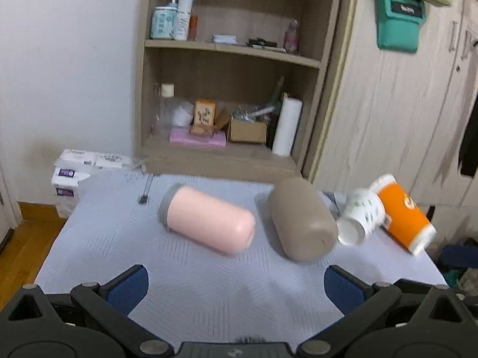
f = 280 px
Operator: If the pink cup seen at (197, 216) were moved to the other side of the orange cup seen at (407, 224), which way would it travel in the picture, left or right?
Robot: right
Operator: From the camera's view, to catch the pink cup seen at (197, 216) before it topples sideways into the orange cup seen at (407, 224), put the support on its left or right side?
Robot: right
